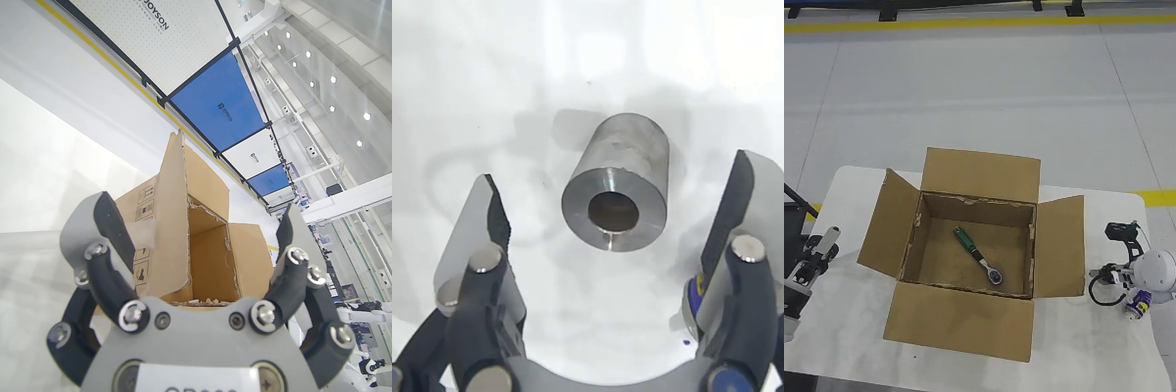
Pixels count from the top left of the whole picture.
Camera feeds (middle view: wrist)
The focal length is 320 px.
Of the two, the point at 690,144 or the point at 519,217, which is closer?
the point at 690,144

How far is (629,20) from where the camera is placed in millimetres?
121

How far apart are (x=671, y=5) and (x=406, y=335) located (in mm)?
353

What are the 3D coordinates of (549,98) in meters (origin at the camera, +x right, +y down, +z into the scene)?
(-0.019, -0.044, 0.150)

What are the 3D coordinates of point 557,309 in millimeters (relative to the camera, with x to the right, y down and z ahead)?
(-22, 81, 248)

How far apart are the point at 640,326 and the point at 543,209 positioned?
113 mm

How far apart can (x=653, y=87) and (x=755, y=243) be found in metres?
0.08

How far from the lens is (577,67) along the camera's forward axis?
0.453ft

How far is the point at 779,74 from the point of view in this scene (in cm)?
11.8

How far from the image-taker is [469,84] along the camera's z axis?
156 mm

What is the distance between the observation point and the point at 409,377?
0.252 feet

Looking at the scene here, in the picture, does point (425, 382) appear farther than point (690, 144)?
No

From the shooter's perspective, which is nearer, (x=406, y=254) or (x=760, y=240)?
(x=760, y=240)

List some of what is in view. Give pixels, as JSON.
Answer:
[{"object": "steel cylinder", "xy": [628, 157]}]

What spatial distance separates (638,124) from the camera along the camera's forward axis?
0.14 m

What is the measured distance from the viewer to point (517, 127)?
0.539 feet

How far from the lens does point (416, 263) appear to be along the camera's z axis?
0.26 m

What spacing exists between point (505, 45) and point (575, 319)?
19.2 centimetres
